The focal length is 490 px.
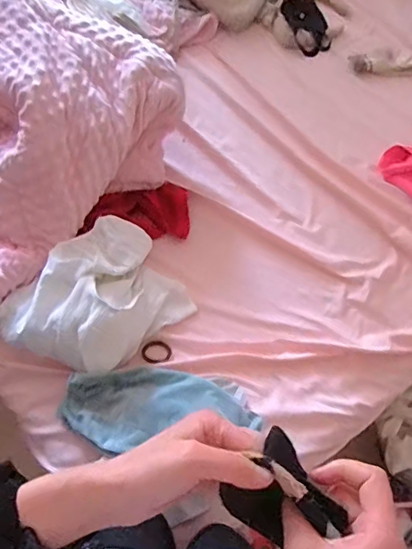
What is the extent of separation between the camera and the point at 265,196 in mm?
934

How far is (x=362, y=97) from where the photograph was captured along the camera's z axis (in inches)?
40.17

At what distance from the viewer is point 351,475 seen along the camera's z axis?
0.32m

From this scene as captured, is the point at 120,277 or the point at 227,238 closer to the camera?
the point at 120,277

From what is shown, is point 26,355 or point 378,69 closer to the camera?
point 26,355

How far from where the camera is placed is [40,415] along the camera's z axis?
0.72m

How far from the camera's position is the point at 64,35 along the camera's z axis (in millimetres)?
796

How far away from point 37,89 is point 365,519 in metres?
0.67

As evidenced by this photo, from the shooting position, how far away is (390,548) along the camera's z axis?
28.8 cm

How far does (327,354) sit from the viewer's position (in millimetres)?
793

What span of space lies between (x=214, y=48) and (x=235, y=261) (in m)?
0.48

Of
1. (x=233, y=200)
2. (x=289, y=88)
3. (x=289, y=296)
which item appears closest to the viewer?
(x=289, y=296)

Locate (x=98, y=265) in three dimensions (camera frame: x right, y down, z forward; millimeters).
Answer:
(-156, -13, 718)

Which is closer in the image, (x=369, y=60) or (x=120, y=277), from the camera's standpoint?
(x=120, y=277)

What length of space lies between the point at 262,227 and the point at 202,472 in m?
0.65

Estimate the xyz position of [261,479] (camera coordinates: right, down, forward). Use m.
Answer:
(0.035, 0.128, 0.300)

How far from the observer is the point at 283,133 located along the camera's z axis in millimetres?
990

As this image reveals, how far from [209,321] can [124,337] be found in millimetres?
149

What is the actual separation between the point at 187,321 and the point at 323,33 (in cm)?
70.8

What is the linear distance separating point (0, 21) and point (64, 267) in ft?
1.29

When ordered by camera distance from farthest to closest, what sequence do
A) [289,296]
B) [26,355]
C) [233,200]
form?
[233,200] > [289,296] > [26,355]

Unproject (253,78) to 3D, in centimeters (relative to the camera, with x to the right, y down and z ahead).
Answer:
(9.7, -40.2, 103.5)

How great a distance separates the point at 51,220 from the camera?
2.407 feet
